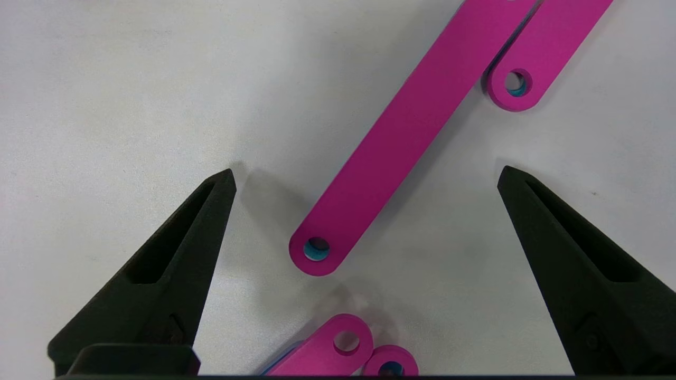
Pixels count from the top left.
**Question:** In the actual world, the spot at (192, 276) is how far from the loose pink strip near (406, 132)?
**Answer:** My estimate is 8.1 centimeters.

**Question:** I'd like the distance from the camera to the spot at (406, 253).
**Answer:** The spot at (406, 253) sits about 13.5 centimeters away.

**Question:** Q: distance between the spot at (491, 335) and the spot at (522, 129)?
**Answer:** Best guess: 8.2 centimeters.

**Question:** Tell me: the loose pink strip near (406, 132) or the spot at (192, 276), which is nearer the camera?
**Answer:** It's the spot at (192, 276).

**Question:** Is it more than 20 centimeters from the camera to the spot at (522, 129)?
**Answer:** No

**Question:** What's the depth to the spot at (491, 335)?
**Answer:** It's roughly 13.7 centimeters from the lens.

**Question:** how far the spot at (53, 329) from the spot at (186, 67)
**Answer:** I'd say 11.5 centimeters.

**Question:** Distance of the spot at (186, 67) from the lens?
**Answer:** About 13.2 centimeters from the camera.

